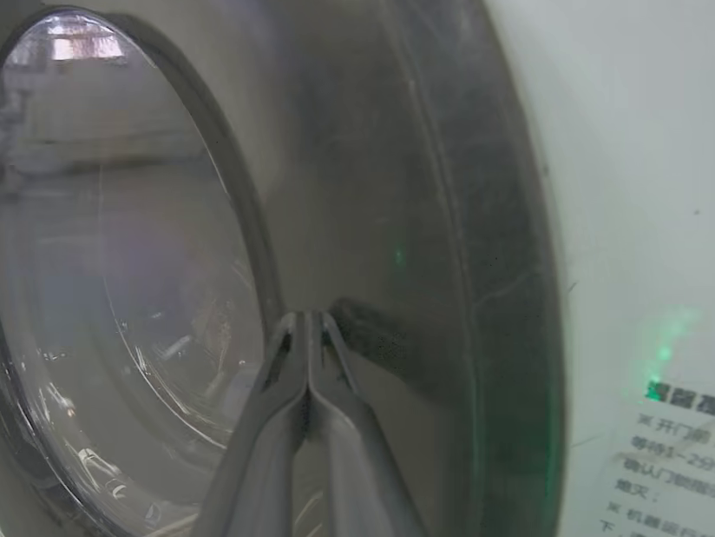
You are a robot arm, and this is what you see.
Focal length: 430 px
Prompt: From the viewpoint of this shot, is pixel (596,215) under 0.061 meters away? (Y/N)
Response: N.

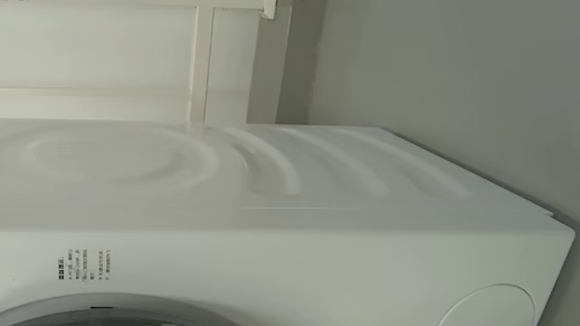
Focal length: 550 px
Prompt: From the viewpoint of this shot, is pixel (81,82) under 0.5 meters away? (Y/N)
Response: N.

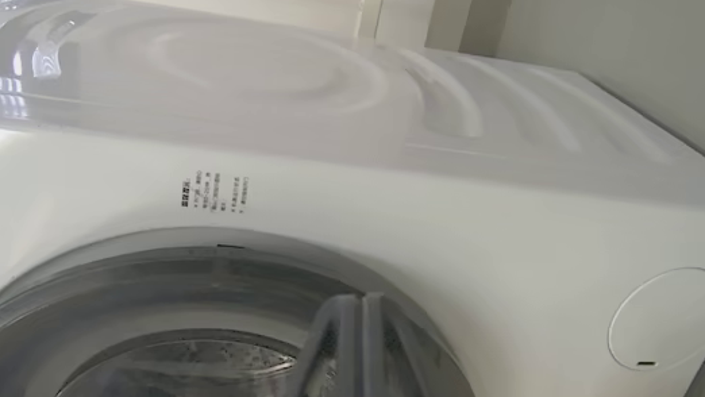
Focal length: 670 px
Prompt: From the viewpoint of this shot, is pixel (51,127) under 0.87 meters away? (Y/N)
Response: Y.

